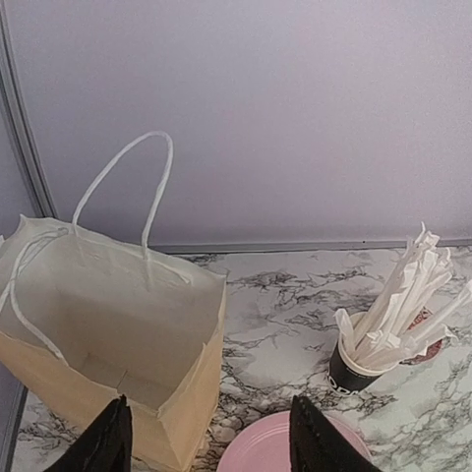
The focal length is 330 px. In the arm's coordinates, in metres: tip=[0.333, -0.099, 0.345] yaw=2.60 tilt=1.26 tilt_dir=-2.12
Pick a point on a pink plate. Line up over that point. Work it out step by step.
Pink plate: at (261, 449)
Going straight down, the gripper lands: below the picture
Gap right in the picture ≈ 0.066 m
Gap up in the picture ≈ 0.055 m
Picture right, in the arm's axes = (cos(yaw), sin(yaw)) = (cos(2.60), sin(2.60)) = (-0.857, 0.516)
Picture up, in the arm's axes = (-sin(yaw), cos(yaw)) = (-0.516, -0.857)
Move = gap right × picture right + gap up × picture up = 0.066 × (-0.857, 0.516) + 0.055 × (-0.516, -0.857) = (-0.085, -0.013) m
New position = tip + move = (0.333, -0.099) + (-0.085, -0.013) = (0.248, -0.112) m
Distance to move = √((-0.085)² + (-0.013)²) = 0.086 m
Already lined up (within 0.02 m)? 0.086 ≥ 0.02, so no
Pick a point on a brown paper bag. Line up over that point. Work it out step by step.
Brown paper bag: at (94, 319)
Going straight down, the gripper lands: below the picture
Gap right in the picture ≈ -0.130 m
Gap up in the picture ≈ 0.175 m
Picture right, in the arm's axes = (cos(yaw), sin(yaw)) = (cos(2.60), sin(2.60)) = (-0.857, 0.516)
Picture up, in the arm's axes = (-sin(yaw), cos(yaw)) = (-0.516, -0.857)
Move = gap right × picture right + gap up × picture up = -0.130 × (-0.857, 0.516) + 0.175 × (-0.516, -0.857) = (0.021, -0.217) m
New position = tip + move = (0.333, -0.099) + (0.021, -0.217) = (0.354, -0.316) m
Distance to move = √(0.021² + (-0.217)²) = 0.218 m
Already lined up (within 0.02 m)? 0.218 ≥ 0.02, so no
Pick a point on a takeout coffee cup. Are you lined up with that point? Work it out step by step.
Takeout coffee cup: at (348, 378)
Going straight down, the gripper lands: below the picture
Gap right in the picture ≈ 0.175 m
Gap up in the picture ≈ 0.122 m
Picture right, in the arm's axes = (cos(yaw), sin(yaw)) = (cos(2.60), sin(2.60)) = (-0.857, 0.516)
Picture up, in the arm's axes = (-sin(yaw), cos(yaw)) = (-0.516, -0.857)
Move = gap right × picture right + gap up × picture up = 0.175 × (-0.857, 0.516) + 0.122 × (-0.516, -0.857) = (-0.213, -0.014) m
New position = tip + move = (0.333, -0.099) + (-0.213, -0.014) = (0.120, -0.113) m
Distance to move = √((-0.213)² + (-0.014)²) = 0.213 m
Lined up (within 0.02 m)? 0.213 ≥ 0.02, so no
